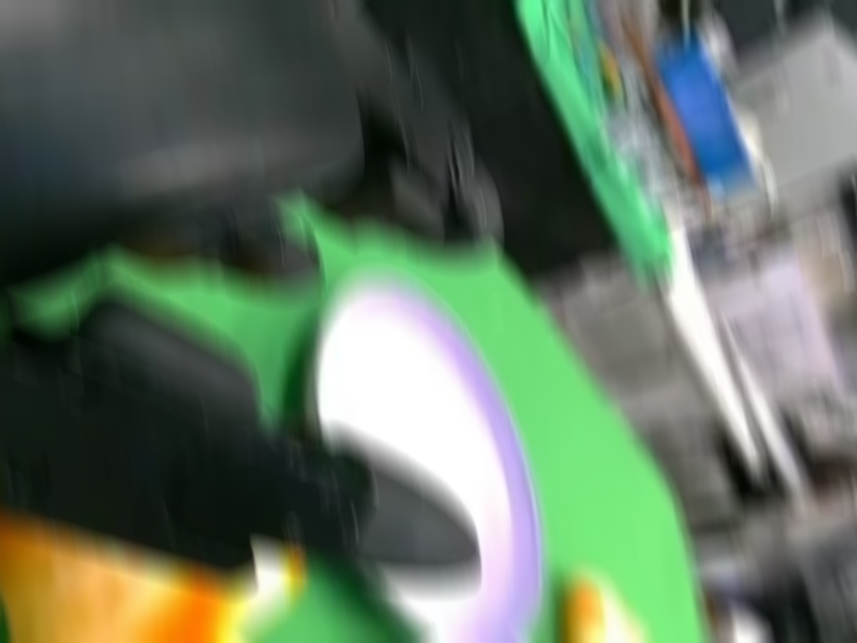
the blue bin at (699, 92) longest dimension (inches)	9.5
